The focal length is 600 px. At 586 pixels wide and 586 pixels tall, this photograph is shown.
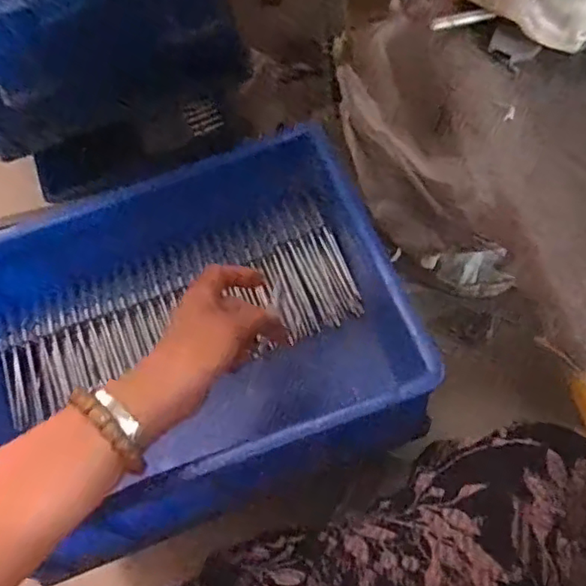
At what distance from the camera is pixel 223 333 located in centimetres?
46.3

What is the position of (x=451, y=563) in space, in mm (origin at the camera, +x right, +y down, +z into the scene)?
(110, 188, 398)

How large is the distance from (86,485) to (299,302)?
0.948ft

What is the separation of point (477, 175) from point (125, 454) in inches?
11.30

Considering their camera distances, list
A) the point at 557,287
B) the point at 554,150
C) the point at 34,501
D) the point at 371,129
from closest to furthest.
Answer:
1. the point at 557,287
2. the point at 554,150
3. the point at 34,501
4. the point at 371,129

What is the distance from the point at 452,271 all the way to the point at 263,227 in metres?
0.369

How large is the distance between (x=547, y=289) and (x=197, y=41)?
639 millimetres

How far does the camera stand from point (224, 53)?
86.3 centimetres

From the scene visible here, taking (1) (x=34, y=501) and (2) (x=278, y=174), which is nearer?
(1) (x=34, y=501)

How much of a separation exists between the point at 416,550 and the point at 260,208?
380 millimetres

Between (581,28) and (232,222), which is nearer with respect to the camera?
(581,28)

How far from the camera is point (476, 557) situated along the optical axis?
397 millimetres

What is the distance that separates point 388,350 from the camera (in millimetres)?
630

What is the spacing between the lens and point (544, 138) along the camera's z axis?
1.095 feet

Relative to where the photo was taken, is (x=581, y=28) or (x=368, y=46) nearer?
(x=581, y=28)

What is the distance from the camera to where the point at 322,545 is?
0.445 m

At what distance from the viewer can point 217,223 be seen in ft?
2.129

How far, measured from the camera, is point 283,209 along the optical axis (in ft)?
2.100

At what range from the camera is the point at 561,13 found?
1.090 feet

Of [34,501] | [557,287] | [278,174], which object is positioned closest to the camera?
[557,287]

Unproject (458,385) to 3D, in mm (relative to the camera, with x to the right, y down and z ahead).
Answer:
(263, 146, 920)

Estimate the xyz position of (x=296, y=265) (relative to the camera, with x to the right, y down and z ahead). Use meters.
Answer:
(0.005, -0.028, 0.639)

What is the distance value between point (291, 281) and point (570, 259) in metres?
0.366
